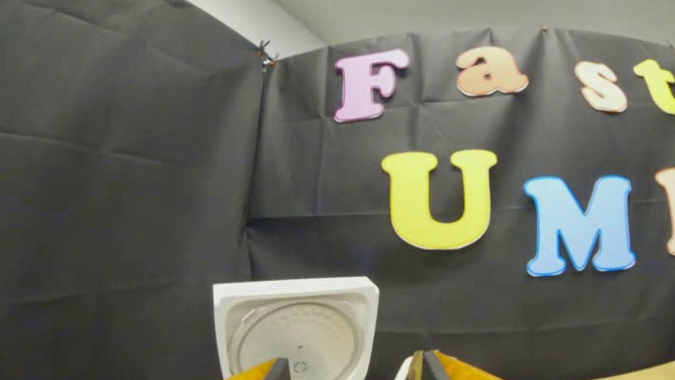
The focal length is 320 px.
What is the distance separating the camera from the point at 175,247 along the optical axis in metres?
0.861

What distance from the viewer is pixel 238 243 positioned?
3.648 feet

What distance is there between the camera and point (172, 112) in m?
0.912

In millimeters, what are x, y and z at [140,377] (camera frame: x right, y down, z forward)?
(-588, 587, 600)

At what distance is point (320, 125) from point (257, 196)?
1.309ft

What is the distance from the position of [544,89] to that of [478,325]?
0.892m

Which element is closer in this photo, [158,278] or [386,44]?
[158,278]

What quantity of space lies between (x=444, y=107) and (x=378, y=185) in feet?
1.256

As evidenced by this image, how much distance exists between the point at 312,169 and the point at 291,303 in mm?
774

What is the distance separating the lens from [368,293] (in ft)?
1.496

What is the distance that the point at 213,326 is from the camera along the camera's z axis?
90.4 centimetres

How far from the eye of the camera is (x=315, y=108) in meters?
1.225

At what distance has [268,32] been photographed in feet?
7.626

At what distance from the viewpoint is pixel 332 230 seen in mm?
1022

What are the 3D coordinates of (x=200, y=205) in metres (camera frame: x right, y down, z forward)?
(-0.468, 0.050, 0.986)

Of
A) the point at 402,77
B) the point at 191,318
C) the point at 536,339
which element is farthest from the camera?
the point at 402,77

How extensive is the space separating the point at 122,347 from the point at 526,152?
4.430 feet

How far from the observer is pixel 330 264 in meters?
0.988

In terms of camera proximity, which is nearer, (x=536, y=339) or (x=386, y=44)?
(x=536, y=339)

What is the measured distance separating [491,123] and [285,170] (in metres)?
0.773

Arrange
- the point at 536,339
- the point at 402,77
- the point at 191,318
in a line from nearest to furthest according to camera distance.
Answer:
1. the point at 536,339
2. the point at 191,318
3. the point at 402,77

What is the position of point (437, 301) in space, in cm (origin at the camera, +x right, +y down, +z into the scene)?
(29.6, 36.9, 82.3)

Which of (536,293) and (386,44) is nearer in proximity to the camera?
(536,293)
